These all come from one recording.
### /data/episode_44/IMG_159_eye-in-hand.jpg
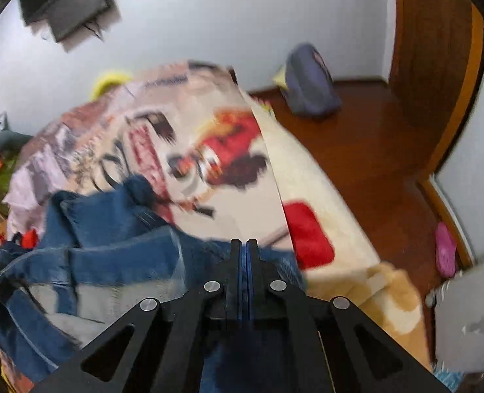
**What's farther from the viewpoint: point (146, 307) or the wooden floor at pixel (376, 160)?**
That would be the wooden floor at pixel (376, 160).

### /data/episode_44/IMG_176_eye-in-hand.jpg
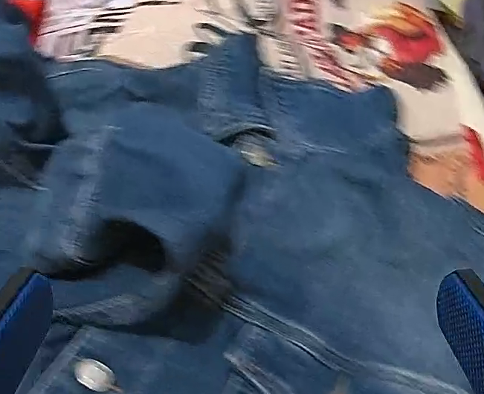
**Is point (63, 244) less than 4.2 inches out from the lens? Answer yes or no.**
No

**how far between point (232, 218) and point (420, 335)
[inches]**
5.6 inches

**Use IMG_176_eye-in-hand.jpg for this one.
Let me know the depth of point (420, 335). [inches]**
It's about 10.4 inches away.

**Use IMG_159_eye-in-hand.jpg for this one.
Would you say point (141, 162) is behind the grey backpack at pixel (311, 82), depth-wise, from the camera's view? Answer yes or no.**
No

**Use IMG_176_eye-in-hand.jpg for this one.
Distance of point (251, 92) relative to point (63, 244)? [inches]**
Straight line: 7.6 inches.

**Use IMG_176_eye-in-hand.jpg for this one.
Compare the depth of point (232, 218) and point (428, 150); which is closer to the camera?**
Point (232, 218).

